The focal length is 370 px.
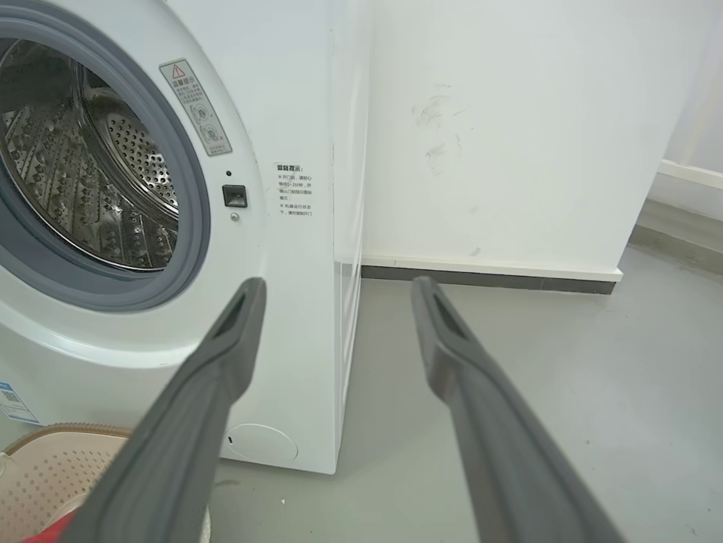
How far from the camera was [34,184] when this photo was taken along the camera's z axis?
0.579m

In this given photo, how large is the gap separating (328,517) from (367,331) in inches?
16.61

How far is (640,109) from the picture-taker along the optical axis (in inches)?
30.95

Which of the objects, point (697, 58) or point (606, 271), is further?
point (606, 271)

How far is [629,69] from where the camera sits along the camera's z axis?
74.8 cm

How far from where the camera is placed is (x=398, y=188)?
0.944 meters

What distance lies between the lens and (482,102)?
2.676ft

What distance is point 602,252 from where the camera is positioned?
97.1 cm

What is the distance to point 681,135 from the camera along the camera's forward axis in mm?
1295

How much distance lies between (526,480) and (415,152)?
35.12 inches

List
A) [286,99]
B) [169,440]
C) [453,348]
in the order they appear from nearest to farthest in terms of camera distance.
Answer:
[169,440] < [453,348] < [286,99]

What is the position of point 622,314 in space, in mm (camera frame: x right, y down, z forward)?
(664, 110, 986)

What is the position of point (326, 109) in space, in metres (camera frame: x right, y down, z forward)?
(-0.028, -0.127, 0.288)

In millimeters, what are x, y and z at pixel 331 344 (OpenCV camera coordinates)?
(-35, 83, 426)

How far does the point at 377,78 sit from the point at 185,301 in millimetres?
640

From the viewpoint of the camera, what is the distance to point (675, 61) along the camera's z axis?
0.729m

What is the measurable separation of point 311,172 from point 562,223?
2.700ft

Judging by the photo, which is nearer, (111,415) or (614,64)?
(111,415)

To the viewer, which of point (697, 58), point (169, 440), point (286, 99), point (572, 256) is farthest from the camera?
point (572, 256)

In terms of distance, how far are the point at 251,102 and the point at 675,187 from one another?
164.9cm

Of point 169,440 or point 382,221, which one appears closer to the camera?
point 169,440

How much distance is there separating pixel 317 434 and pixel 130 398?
0.282 m

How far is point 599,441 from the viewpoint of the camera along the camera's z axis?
2.252 ft
